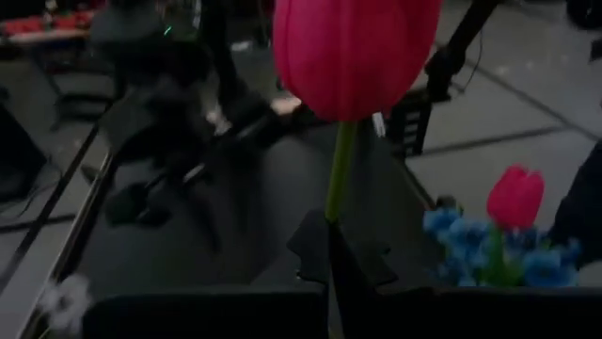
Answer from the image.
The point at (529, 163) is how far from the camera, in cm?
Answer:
194.5 cm
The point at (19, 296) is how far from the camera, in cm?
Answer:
154.1 cm
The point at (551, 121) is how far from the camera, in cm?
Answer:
225.7 cm
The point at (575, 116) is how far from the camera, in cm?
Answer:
226.4 cm
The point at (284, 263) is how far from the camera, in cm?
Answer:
6.8 cm
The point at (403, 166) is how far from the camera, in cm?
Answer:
72.0 cm
